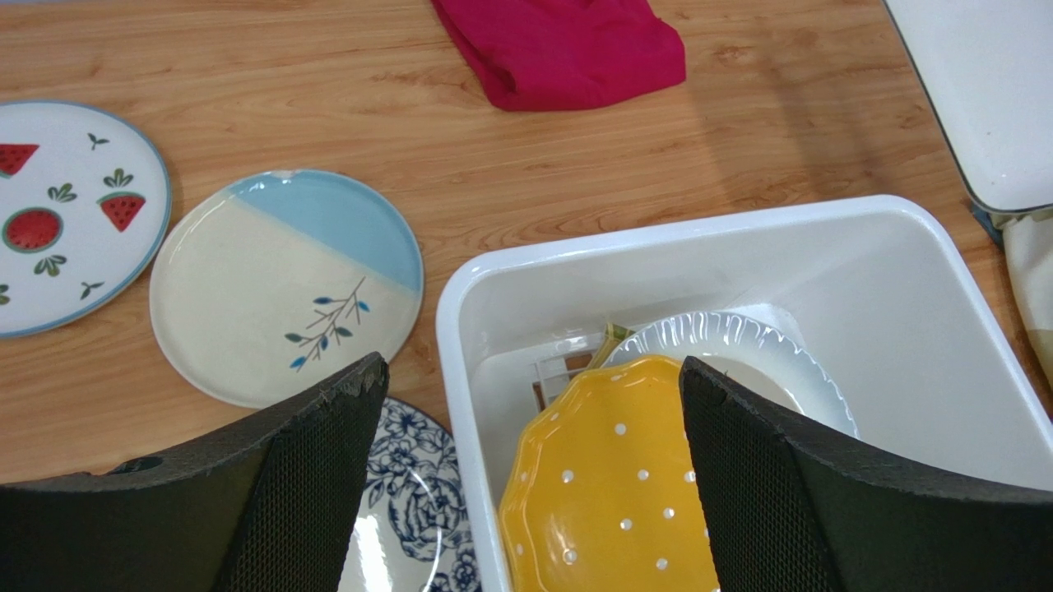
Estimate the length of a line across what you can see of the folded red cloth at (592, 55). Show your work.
Real span ≈ 23.3 cm
Opposite edges: (462, 55), (684, 55)
Span in the image = 684 - 462 = 222 px
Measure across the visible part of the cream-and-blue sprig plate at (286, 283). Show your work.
Real span ≈ 20.9 cm
Opposite edges: (154, 330), (413, 234)
Span in the image = √((413 - 154)² + (330 - 234)²) = 276 px
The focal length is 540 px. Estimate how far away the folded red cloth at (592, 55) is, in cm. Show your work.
Distance = focal length × real span / span in the image = 540 × 23.3 / 222 = 56.7 cm
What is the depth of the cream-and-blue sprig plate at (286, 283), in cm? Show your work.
Distance = focal length × real span / span in the image = 540 × 20.9 / 276 = 40.9 cm
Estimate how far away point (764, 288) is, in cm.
44.3
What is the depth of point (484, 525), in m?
0.247
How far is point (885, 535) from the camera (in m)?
0.062
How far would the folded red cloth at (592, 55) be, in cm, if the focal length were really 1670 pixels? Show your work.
Distance = focal length × real span / span in the image = 1670 × 23.3 / 222 = 175.3 cm
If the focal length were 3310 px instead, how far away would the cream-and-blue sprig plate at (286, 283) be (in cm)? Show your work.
Distance = focal length × real span / span in the image = 3310 × 20.9 / 276 = 250.6 cm
